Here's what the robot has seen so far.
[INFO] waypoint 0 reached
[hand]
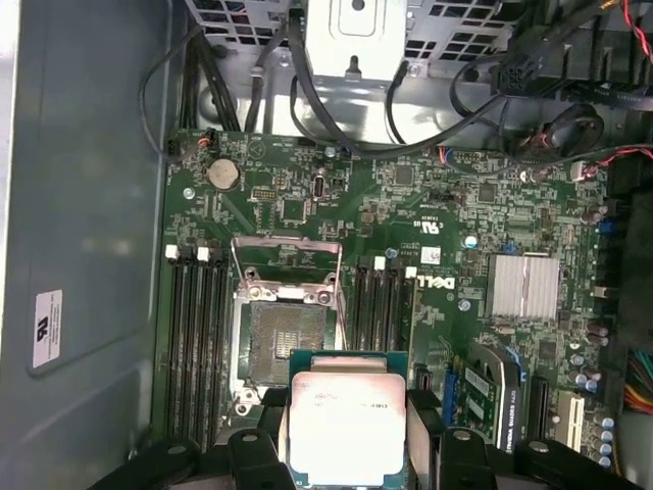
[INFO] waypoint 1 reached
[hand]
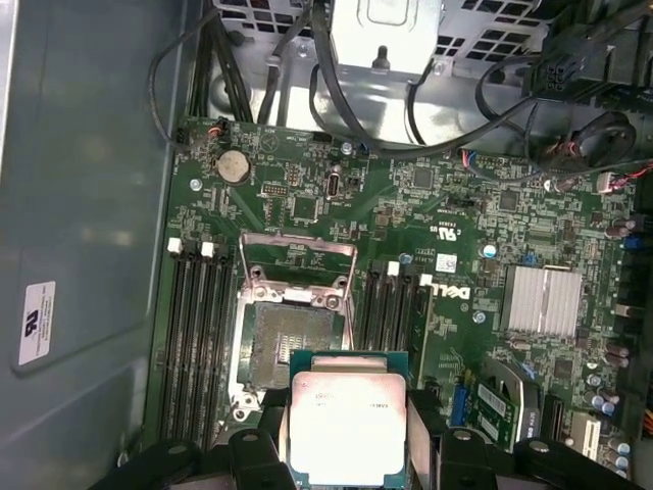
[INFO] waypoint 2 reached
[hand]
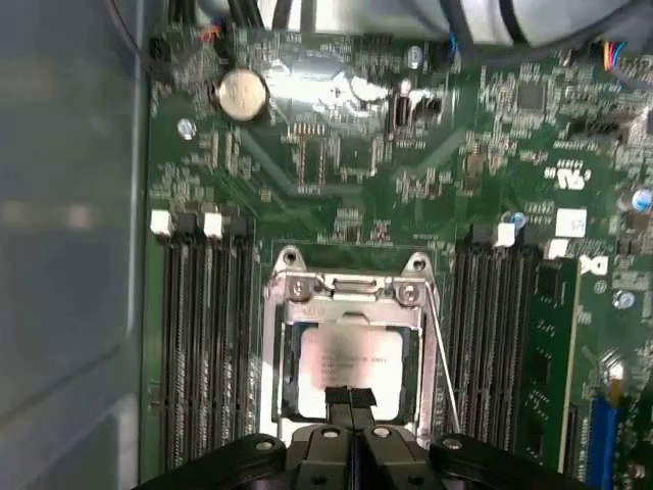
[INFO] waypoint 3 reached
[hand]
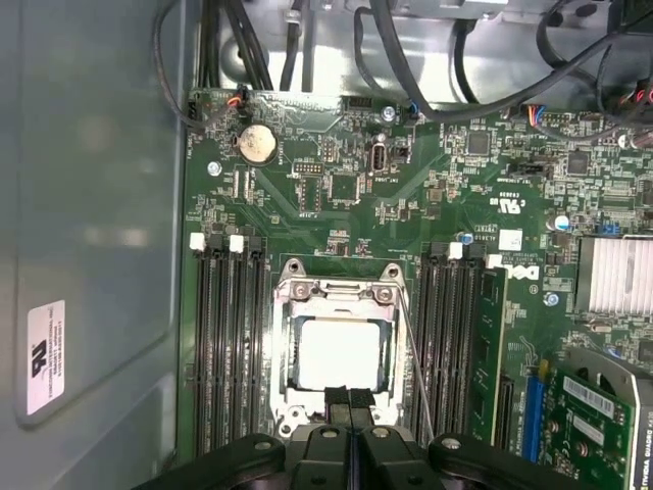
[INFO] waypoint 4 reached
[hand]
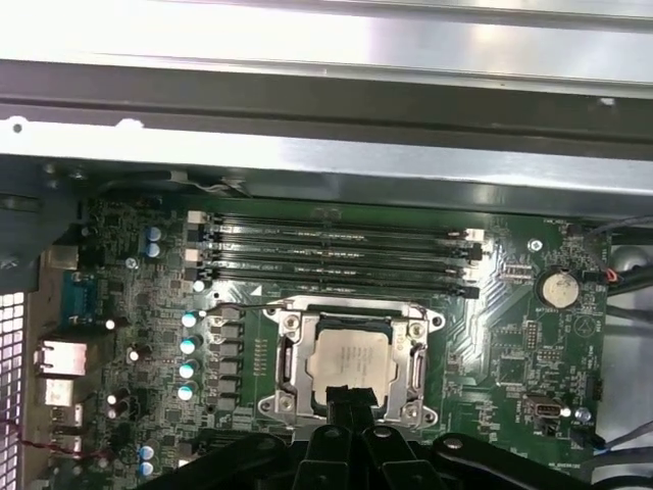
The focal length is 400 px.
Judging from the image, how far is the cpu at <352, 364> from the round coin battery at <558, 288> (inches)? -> Looks like 5 inches.
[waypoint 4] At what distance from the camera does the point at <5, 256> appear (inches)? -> The depth is 6 inches.
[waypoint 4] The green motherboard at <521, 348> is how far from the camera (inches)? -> I'd say 9 inches.
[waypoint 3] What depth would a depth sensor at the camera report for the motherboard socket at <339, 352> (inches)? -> 9 inches or so.
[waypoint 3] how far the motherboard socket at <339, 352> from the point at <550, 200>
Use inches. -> I'd say 6 inches.
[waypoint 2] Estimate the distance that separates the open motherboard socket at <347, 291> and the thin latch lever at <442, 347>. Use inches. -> Around 2 inches, point to point.
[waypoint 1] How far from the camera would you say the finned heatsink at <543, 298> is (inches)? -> 10 inches.
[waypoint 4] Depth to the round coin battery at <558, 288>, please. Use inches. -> 9 inches or so.
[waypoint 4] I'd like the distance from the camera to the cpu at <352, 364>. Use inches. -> About 9 inches from the camera.
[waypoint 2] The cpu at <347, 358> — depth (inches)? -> Its depth is about 7 inches.
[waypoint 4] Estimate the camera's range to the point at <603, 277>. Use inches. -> 8 inches from the camera.
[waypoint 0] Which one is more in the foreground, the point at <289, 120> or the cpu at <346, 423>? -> The cpu at <346, 423>, it seems.
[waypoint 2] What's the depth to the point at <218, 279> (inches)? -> About 7 inches.
